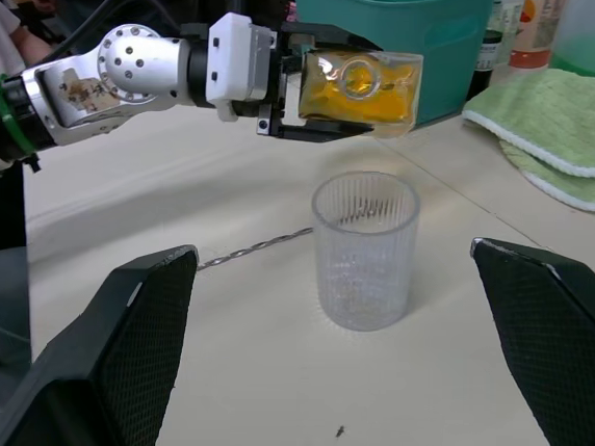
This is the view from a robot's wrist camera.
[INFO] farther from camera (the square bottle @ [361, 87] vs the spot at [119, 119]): The spot at [119, 119]
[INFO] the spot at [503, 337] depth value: 3.5 inches
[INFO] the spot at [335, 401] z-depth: 10.0 inches
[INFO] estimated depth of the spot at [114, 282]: 2.8 inches
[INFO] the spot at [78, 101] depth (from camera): 11.9 inches
